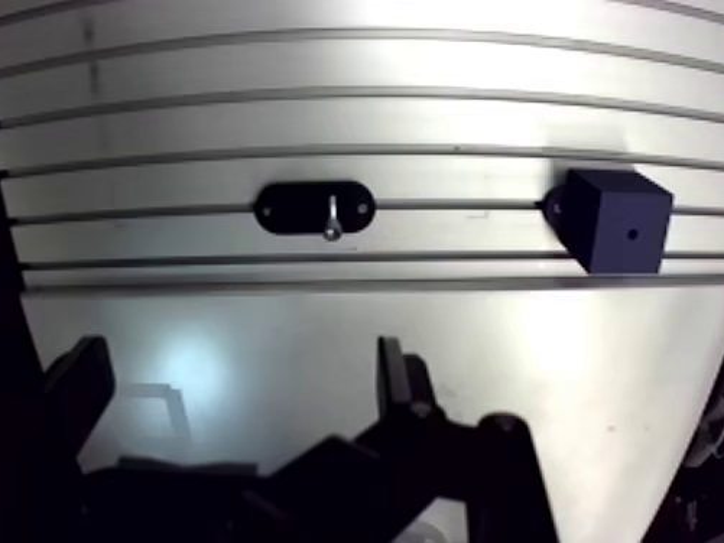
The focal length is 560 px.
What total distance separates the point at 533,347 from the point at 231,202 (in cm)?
32.9

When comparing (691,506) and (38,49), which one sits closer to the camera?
(38,49)

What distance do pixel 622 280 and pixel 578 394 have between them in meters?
0.14

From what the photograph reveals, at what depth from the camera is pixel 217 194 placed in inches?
18.68

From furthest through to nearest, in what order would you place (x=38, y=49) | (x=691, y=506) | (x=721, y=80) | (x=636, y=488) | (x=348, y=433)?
1. (x=691, y=506)
2. (x=636, y=488)
3. (x=348, y=433)
4. (x=721, y=80)
5. (x=38, y=49)

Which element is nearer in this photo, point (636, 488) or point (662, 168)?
point (662, 168)

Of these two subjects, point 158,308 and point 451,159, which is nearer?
point 451,159

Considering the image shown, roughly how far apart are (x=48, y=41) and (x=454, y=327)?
0.47 meters

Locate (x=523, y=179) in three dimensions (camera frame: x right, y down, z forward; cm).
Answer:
(14.6, -8.3, 48.0)

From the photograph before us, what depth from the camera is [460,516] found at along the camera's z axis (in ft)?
2.11

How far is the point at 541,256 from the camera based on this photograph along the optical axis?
1.697ft

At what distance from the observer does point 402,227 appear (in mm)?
495

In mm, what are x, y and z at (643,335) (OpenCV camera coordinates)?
(309, 68, 548)

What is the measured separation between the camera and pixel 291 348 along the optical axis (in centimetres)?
53.5

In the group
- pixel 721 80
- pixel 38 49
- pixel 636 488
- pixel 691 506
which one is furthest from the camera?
pixel 691 506

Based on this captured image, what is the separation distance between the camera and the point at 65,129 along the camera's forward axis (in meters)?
0.44

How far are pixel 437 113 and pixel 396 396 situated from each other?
36.5 centimetres

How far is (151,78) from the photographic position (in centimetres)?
42.7

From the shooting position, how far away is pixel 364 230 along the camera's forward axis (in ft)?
1.63

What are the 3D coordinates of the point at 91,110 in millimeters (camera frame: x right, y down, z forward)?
(-240, -146, 439)

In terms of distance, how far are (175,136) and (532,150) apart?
0.32m

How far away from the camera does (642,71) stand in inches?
17.16

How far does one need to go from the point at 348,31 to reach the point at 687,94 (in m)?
0.32
